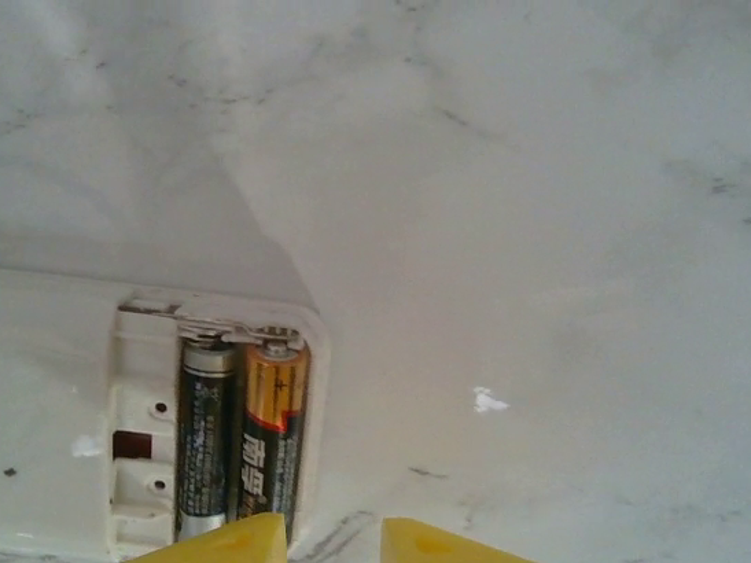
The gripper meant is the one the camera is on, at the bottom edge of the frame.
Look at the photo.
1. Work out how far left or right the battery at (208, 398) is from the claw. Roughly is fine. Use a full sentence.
The left/right displacement of the battery at (208, 398) relative to the tool tip is 0.02 m left.
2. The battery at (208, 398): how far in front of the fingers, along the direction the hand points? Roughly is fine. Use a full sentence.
For the fingertips to be even with the battery at (208, 398), the arm must advance 0.01 m.
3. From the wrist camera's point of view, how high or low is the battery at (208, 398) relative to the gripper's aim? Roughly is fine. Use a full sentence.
Looking through the wrist camera, the vertical separation between the gripper's forward line and the battery at (208, 398) is 0.02 m up.
